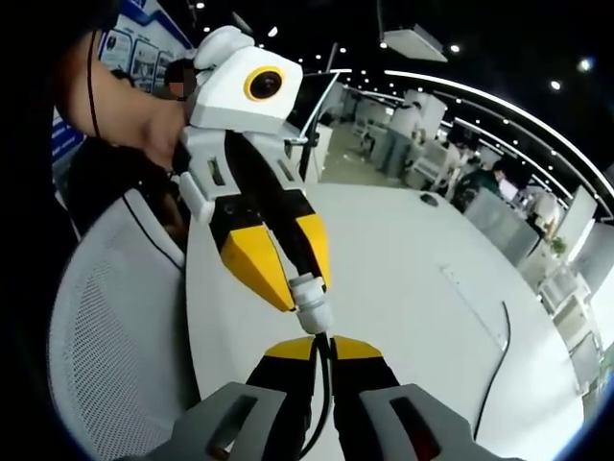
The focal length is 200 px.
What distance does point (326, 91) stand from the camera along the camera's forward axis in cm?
46.1

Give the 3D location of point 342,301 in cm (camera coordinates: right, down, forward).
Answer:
(4.5, 10.7, 33.4)

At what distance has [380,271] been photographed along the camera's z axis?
0.413 metres

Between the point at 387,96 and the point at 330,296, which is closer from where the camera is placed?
the point at 330,296

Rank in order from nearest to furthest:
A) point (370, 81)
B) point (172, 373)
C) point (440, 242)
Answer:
point (172, 373) < point (440, 242) < point (370, 81)

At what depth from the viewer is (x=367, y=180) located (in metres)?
2.974

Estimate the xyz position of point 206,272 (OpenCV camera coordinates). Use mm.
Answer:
(-189, 58, 312)

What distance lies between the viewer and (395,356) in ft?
0.868

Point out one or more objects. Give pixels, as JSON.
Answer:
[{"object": "cable", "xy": [323, 376]}]

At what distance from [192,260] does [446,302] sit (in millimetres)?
537

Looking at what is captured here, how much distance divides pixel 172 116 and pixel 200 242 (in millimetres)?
298

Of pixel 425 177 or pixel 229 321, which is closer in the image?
pixel 229 321

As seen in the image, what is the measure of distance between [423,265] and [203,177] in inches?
19.97

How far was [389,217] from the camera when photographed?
614mm

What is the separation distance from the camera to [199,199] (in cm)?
9.2

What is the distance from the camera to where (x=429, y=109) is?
11.309ft

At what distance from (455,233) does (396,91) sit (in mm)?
5415

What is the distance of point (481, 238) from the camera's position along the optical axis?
0.726m
